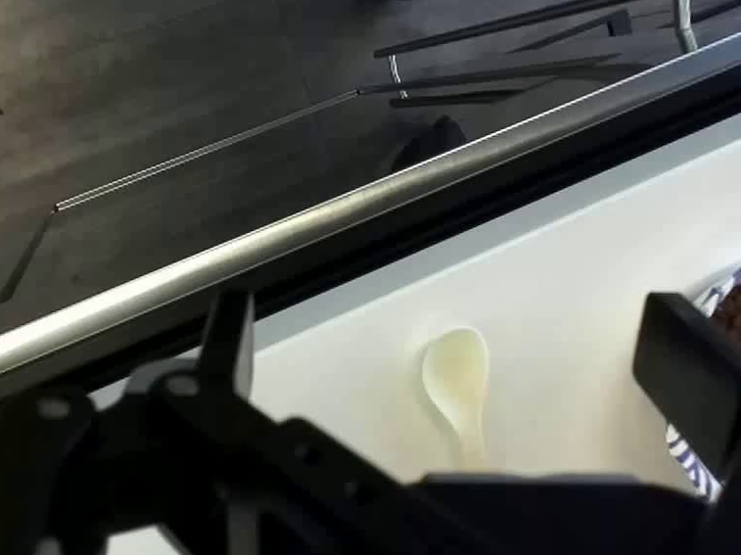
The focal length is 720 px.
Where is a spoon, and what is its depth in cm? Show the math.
Position in the image: (456, 355)
Endpoints: (428, 397), (484, 398)
Span in pixels = √((484 - 428)² + (398 - 397)²) = 56 px
True span ≈ 3.0 cm
Depth = focal length × true span / span in pixels = 720 × 3.0 / 56 = 38.6 cm
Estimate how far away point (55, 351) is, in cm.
35.7
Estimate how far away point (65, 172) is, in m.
1.124
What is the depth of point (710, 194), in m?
0.383
